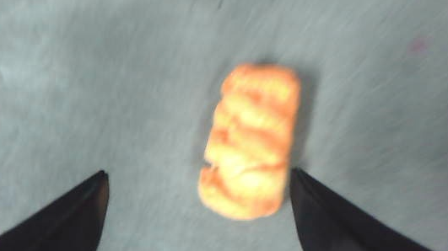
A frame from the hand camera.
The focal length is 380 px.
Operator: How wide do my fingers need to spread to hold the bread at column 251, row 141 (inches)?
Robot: ~2.2 in
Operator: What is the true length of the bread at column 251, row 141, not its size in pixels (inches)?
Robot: ~4.3 in
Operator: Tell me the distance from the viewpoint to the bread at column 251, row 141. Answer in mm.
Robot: ~247 mm
